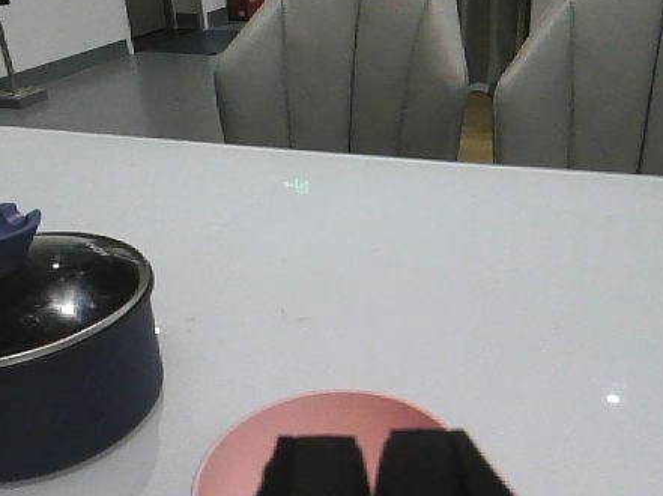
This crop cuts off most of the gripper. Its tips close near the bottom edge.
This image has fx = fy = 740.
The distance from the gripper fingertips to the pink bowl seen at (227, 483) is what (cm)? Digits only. 27.4
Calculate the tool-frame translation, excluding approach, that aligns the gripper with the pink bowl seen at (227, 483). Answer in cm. left by 6.9, down by 15.3
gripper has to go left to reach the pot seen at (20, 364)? yes
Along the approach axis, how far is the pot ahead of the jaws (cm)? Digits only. 26.0
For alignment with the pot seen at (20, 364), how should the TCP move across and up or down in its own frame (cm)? left by 18.4, down by 10.8
